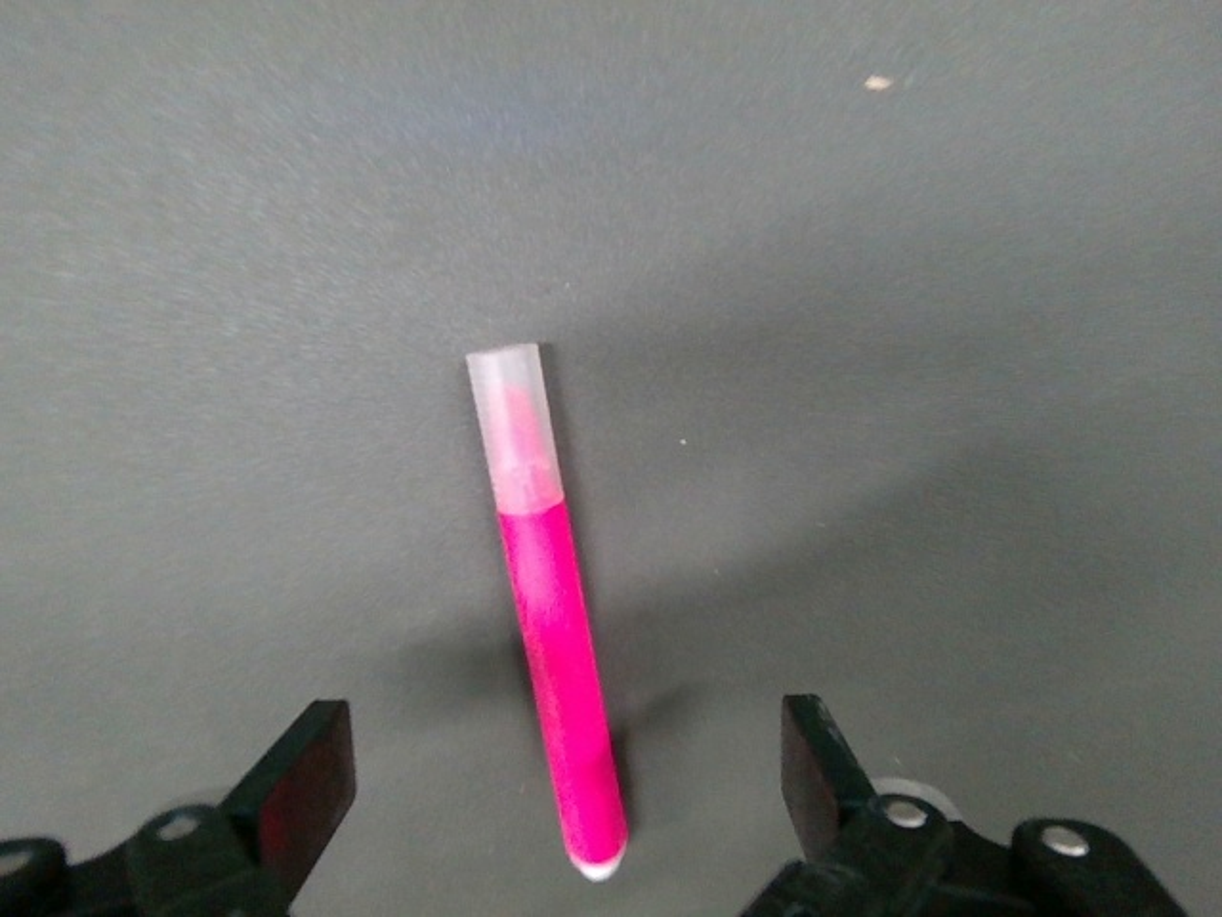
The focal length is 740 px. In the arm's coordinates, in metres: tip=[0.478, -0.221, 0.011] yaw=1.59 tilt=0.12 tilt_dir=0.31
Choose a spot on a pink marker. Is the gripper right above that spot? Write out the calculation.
Pink marker: at (543, 631)
Where the gripper would land: (571, 720)
Offset right in the picture ≈ -0.006 m
Offset up in the picture ≈ 0.023 m
Picture right, in the arm's axes = (cos(yaw), sin(yaw)) = (cos(1.59), sin(1.59)) = (-0.019, 1.000)
Picture up, in the arm's axes = (-sin(yaw), cos(yaw)) = (-1.000, -0.019)
Move = offset right × picture right + offset up × picture up = -0.006 × (-0.019, 1.000) + 0.023 × (-1.000, -0.019) = (-0.023, -0.006) m
Target = tip + move = (0.478, -0.221) + (-0.023, -0.006) = (0.455, -0.227) m
Distance to move = √((-0.023)² + (-0.006)²) = 0.024 m
Lined up (within 0.02 m)? 0.024 ≥ 0.02, so no
